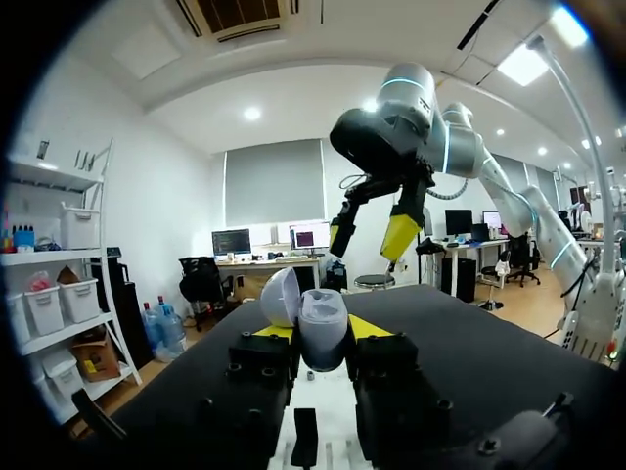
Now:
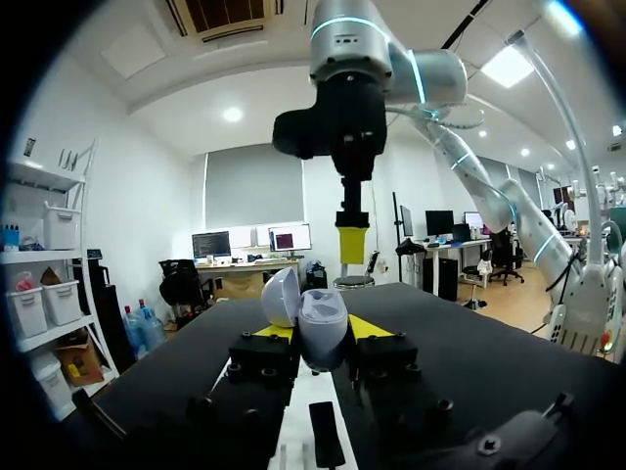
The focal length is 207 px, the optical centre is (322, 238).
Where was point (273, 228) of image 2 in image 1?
[294, 226]
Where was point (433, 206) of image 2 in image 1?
[453, 205]
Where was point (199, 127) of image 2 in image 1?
[217, 126]
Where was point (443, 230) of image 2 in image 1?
[462, 230]
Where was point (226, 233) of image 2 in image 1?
[246, 231]
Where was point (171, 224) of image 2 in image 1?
[191, 222]
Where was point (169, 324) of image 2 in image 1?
[188, 320]
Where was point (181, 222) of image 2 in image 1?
[201, 220]
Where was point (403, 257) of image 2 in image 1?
[423, 256]
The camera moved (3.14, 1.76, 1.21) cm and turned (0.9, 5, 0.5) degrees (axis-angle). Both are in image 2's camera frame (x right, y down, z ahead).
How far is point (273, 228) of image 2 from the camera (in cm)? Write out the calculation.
Same point in image 1: (294, 226)
Lens distortion: small
Corrected for the turn = (294, 226) rotated by (-0.9, -5, -0.5) degrees = (275, 229)
Disparity in x = 275 − 273 = 2 px, too small to triangulate
Estimated depth ≈ 276.4 cm
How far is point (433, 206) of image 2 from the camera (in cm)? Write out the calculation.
Same point in image 1: (453, 205)
Lens distortion: too large to triangulate
Estimated depth ≈ 296.7 cm
